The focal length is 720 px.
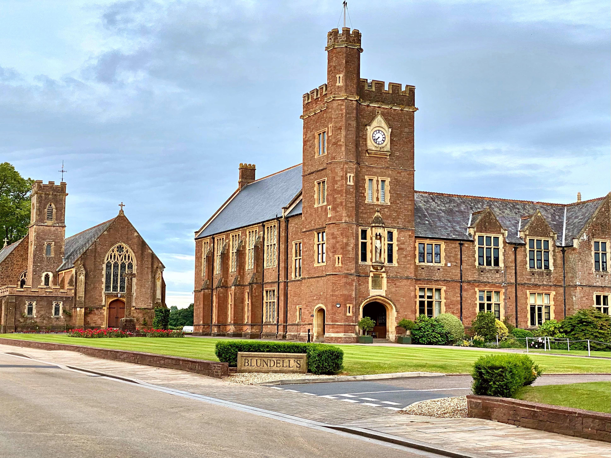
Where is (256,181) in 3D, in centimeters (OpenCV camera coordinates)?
(-506, -489, 7412)

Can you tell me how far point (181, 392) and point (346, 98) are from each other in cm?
3303

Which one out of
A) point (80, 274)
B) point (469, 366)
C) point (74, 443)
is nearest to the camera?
point (74, 443)

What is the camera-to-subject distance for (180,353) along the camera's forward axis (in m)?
31.5

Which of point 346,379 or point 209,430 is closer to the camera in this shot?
point 209,430

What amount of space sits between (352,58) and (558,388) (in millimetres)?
37164

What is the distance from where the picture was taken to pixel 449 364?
27.1 meters

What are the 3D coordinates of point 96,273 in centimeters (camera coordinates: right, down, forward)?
(-2195, 472, 7575)

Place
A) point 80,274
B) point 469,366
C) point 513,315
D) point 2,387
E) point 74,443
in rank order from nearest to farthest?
point 74,443
point 2,387
point 469,366
point 513,315
point 80,274

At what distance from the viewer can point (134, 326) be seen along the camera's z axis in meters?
60.2

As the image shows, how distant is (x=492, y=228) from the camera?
53.8 m

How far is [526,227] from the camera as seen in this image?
54812mm

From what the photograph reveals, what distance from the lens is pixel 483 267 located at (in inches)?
2103

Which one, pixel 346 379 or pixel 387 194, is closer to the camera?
pixel 346 379

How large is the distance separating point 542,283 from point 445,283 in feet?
27.1

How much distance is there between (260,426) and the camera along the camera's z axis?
13.5 metres

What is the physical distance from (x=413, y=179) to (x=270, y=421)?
1529 inches

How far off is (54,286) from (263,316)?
30.0 meters

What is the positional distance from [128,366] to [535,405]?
17.8 meters

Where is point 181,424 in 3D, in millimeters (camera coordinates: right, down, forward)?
(-2309, 3646, 13430)

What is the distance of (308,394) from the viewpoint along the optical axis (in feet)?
61.4

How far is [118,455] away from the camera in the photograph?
10258 mm

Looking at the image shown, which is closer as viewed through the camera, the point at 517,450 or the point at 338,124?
the point at 517,450
